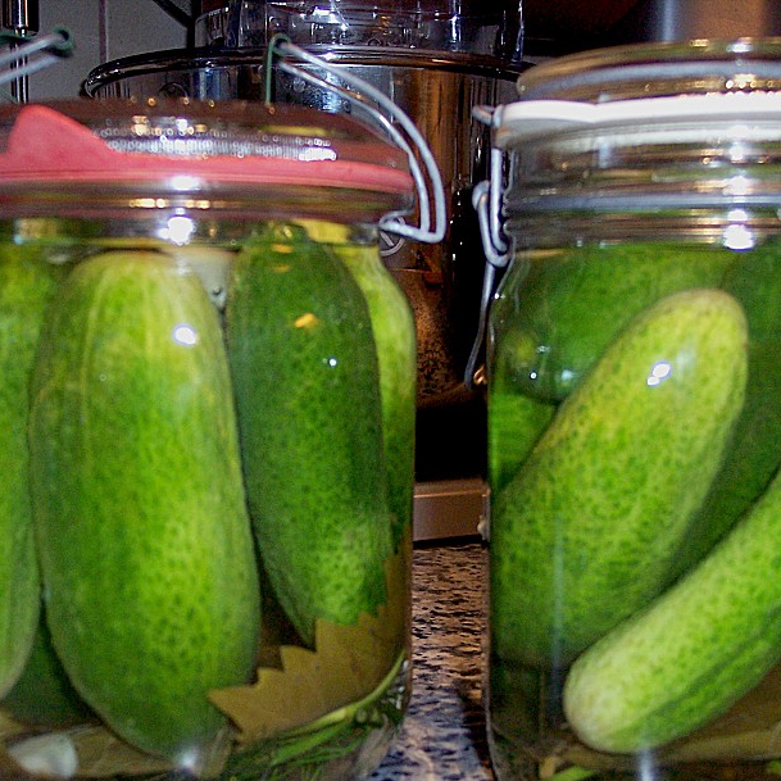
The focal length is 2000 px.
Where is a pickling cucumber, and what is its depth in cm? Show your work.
Position in the image: (142, 503)
Edges: (119, 253), (169, 757)
Size in pixels = √((169 − 119)² + (757 − 253)²) = 506 px
Physical size ≈ 10.9 cm
Depth = focal length × physical size ÷ size in pixels = 2000 × 10.9 ÷ 506 = 43.1 cm
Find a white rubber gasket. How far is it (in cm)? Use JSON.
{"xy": [735, 118], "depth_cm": 42.4}
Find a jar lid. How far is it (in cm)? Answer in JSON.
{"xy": [160, 157], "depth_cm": 42.5}
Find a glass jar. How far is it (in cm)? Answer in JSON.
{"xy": [164, 459], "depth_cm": 42.7}
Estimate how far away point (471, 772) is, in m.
0.495
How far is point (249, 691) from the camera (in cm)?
43.7
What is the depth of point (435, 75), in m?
0.674
